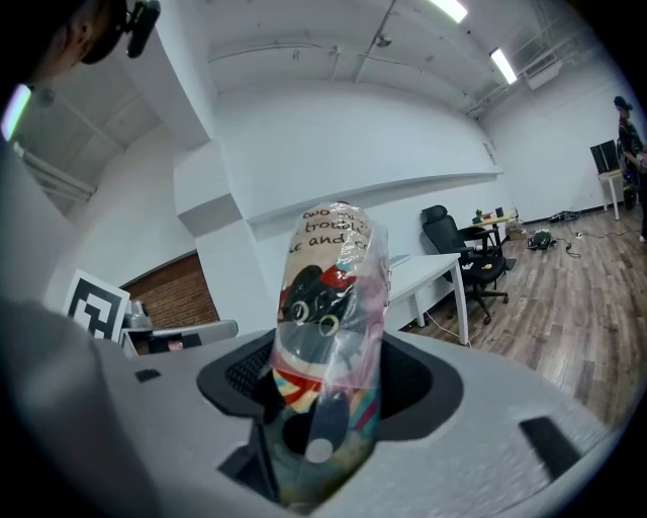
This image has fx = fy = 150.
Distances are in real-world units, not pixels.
point-to-point distance the point at (x=417, y=189)–the point at (x=300, y=266):
79.3 in
more remote of the point at (x=300, y=266) and the point at (x=298, y=146):
The point at (x=298, y=146)
Distance (the point at (x=222, y=252), the point at (x=332, y=117)):
63.7 in
